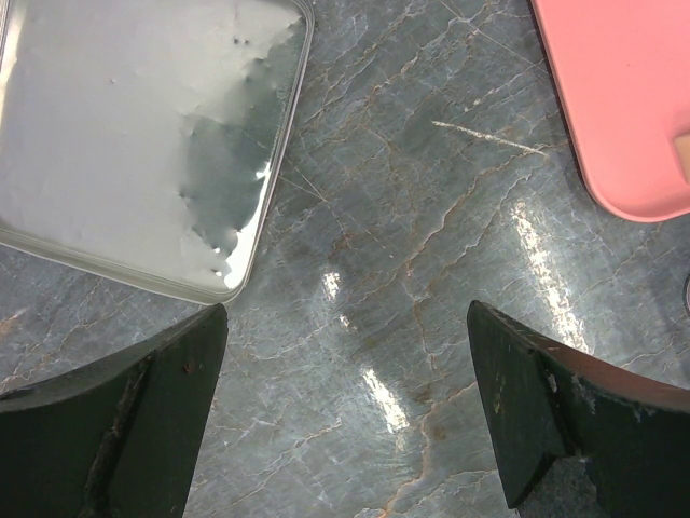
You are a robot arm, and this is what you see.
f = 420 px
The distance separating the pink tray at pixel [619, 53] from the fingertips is 21.1cm.
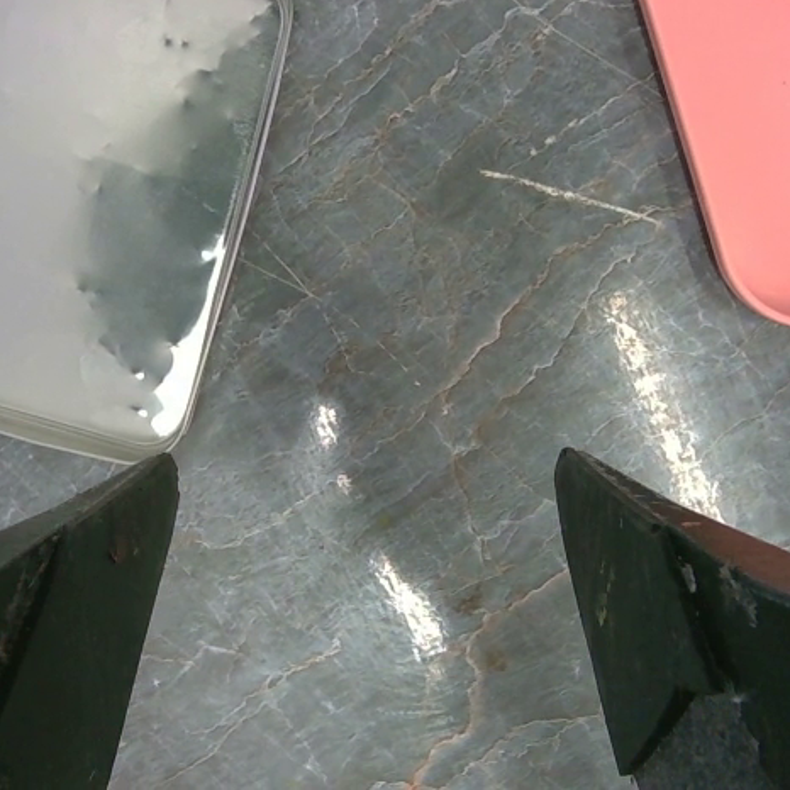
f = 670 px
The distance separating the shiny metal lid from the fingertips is 18.3cm.
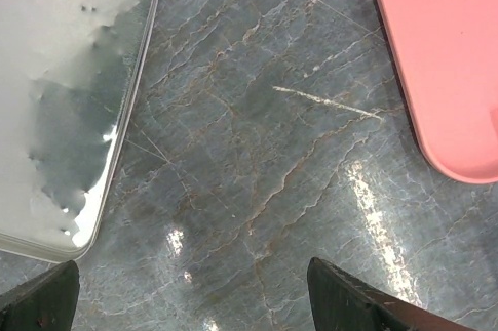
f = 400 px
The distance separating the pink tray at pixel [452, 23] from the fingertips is 20.9cm.
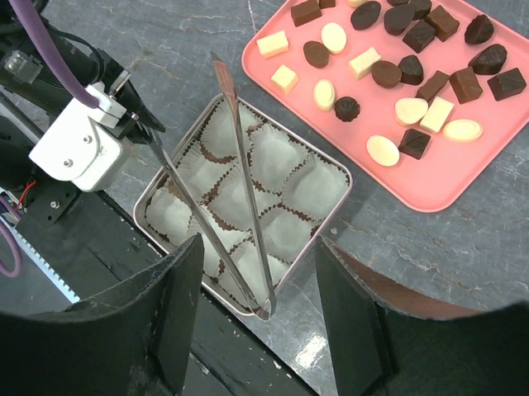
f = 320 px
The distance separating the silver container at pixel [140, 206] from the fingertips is 26.2cm.
